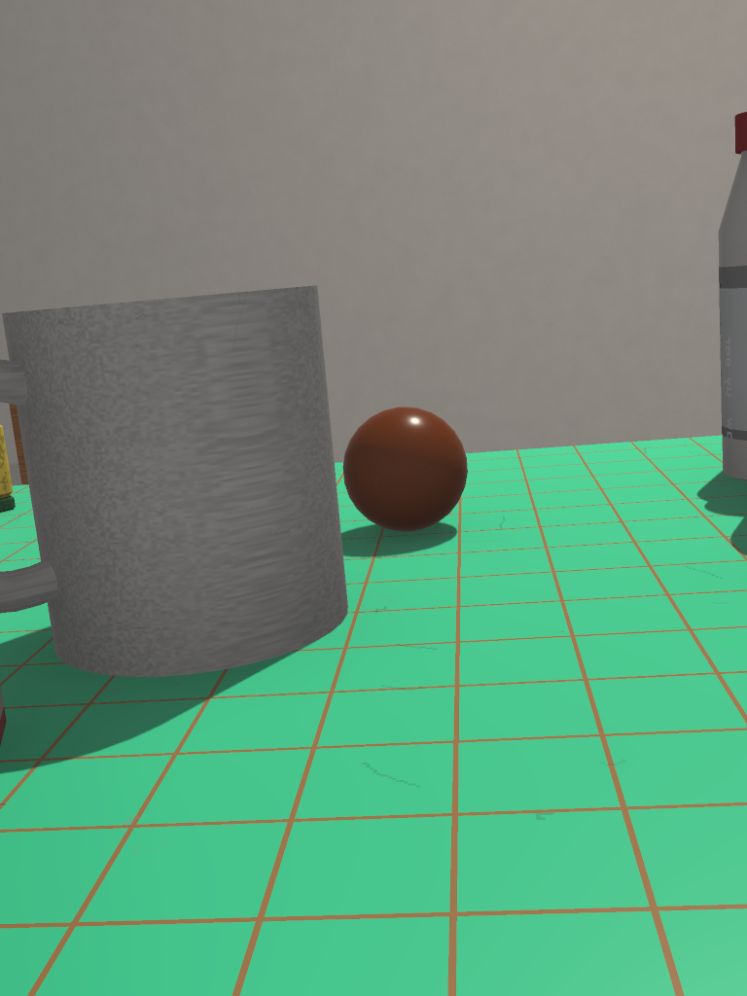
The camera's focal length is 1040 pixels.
From where the picture was taken, the spot at pixel (387,513) is about 0.35m away.
Comparing the spot at pixel (727,317) with the spot at pixel (645,218), the object at greater depth is the spot at pixel (645,218).
From where the picture was taken, the ball at (405,469) is about 0.34m away.
Ranking the spot at pixel (251,535) and the spot at pixel (468,75) by depth, the farther comes out as the spot at pixel (468,75).
The camera is separated from the spot at pixel (97,300) by 3.85m.
The spot at pixel (371,270) sits 3.55m from the camera.
The straight-line distance between the ball at (405,469) and the spot at pixel (97,300) is 3.73m.
The estimated distance from the spot at pixel (468,75) to the spot at pixel (251,535) is 3.38m.
